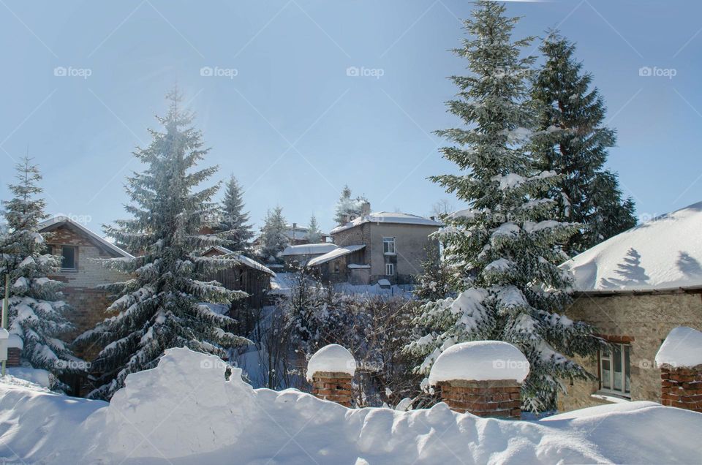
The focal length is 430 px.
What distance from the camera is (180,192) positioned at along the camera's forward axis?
14.0m

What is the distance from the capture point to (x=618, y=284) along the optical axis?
28.8 ft

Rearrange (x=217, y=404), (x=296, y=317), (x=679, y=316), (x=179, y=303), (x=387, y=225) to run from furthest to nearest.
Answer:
(x=387, y=225), (x=296, y=317), (x=179, y=303), (x=679, y=316), (x=217, y=404)

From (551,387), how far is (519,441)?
6.09m

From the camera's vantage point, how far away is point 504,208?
1007 centimetres

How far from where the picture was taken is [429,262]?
67.8 feet

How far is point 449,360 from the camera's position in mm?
4477

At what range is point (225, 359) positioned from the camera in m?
18.0

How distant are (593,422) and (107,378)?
13.9 meters

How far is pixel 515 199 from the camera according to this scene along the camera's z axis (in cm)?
1005

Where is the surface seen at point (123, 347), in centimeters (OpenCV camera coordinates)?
(-674, 341, 1286)

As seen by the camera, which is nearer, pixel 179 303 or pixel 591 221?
pixel 179 303

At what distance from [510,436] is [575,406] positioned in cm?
812

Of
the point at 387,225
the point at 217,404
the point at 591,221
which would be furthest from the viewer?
the point at 387,225

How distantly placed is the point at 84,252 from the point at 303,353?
411 inches

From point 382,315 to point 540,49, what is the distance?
13.2 m

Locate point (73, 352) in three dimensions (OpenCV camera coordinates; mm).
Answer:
(-10280, 4456, 16094)

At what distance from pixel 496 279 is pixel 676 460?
254 inches

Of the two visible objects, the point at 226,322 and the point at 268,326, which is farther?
the point at 268,326

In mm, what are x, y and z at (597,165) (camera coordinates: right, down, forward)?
(9870, -2676, 17375)

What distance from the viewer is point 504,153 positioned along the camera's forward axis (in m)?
10.2

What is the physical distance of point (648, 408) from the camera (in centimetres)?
397

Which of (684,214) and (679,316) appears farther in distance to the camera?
(684,214)
